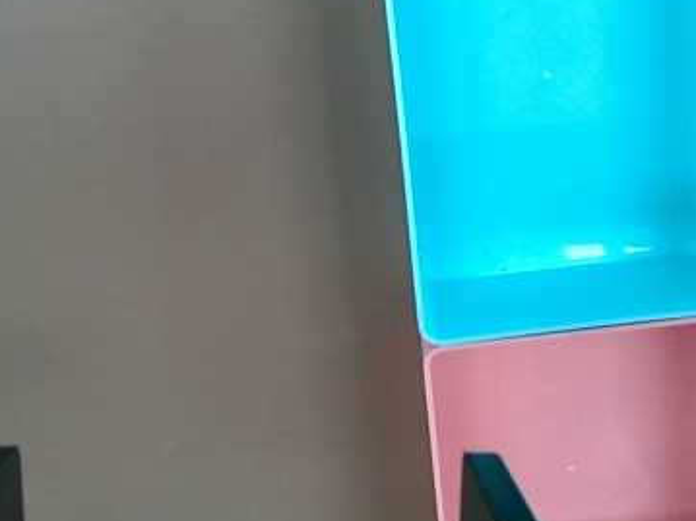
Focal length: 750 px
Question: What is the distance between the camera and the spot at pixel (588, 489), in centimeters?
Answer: 62.0 cm.

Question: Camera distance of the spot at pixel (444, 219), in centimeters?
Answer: 57.8 cm.

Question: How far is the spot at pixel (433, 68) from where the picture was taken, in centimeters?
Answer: 54.3 cm.

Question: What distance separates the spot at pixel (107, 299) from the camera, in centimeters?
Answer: 57.5 cm.

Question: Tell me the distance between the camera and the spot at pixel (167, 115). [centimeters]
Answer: 53.9 cm.

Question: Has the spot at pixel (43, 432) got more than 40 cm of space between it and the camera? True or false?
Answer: True.

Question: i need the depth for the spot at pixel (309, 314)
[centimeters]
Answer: 58.3 cm.

